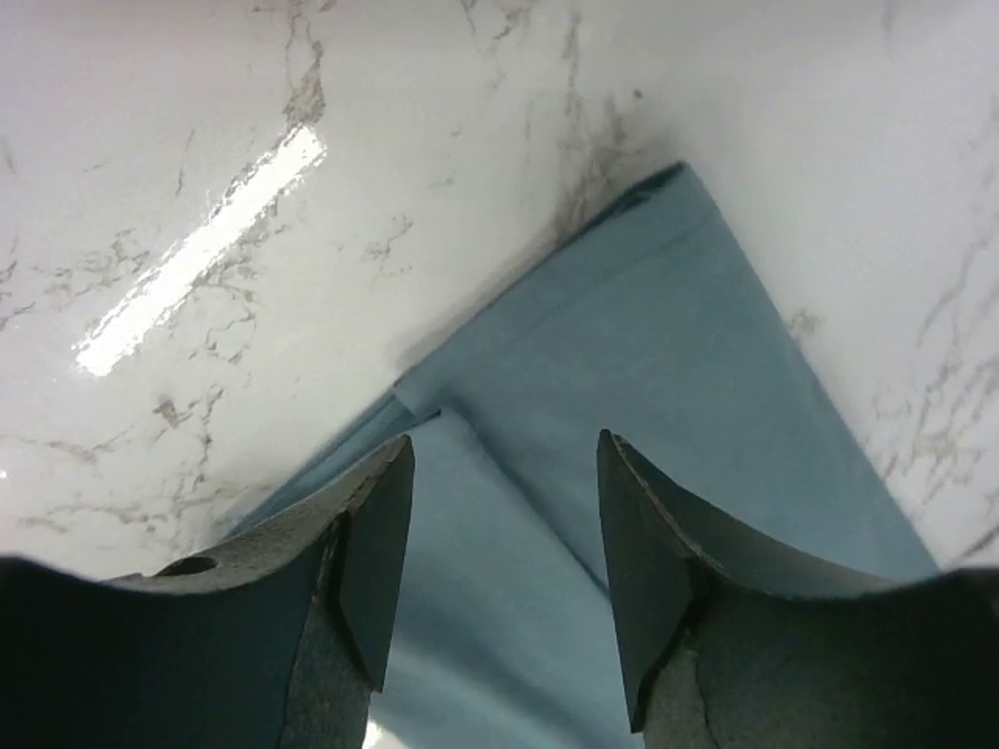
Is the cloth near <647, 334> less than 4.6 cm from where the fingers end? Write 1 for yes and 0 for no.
0
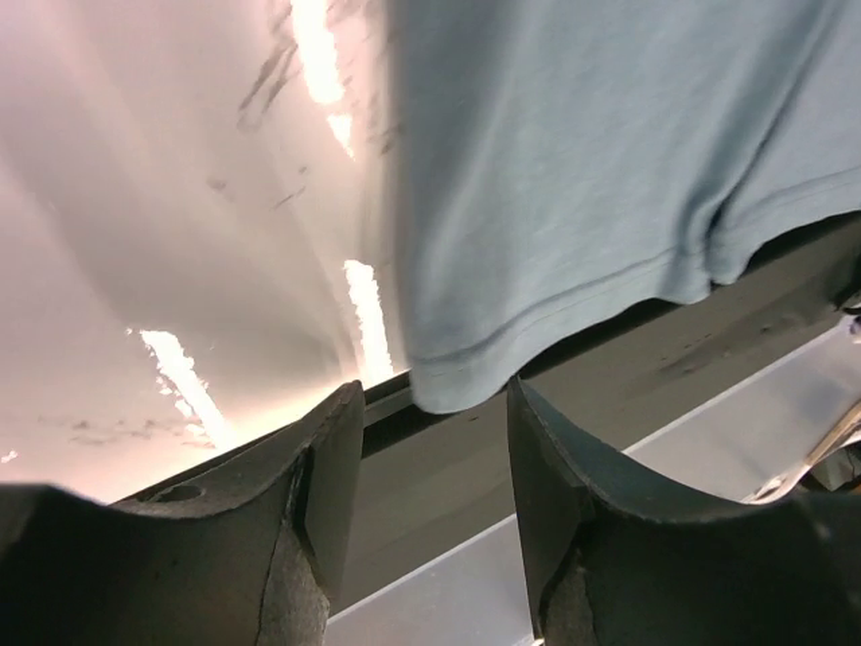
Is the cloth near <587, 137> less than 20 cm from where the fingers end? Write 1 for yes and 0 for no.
1
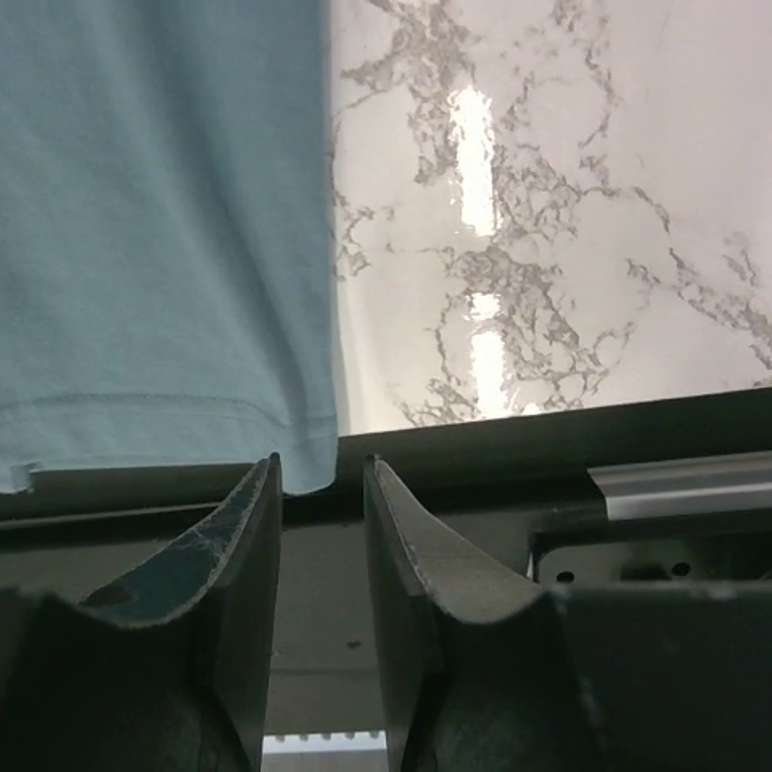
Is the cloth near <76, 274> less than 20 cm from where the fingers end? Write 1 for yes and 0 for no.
1
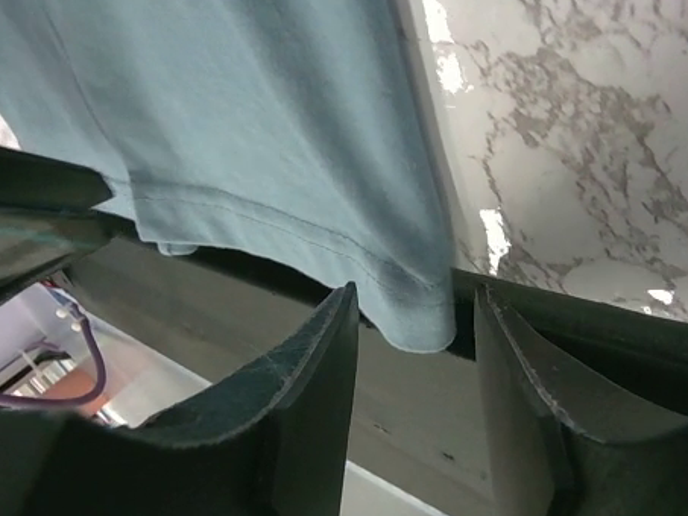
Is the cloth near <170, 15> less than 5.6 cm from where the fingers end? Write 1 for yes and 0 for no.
0
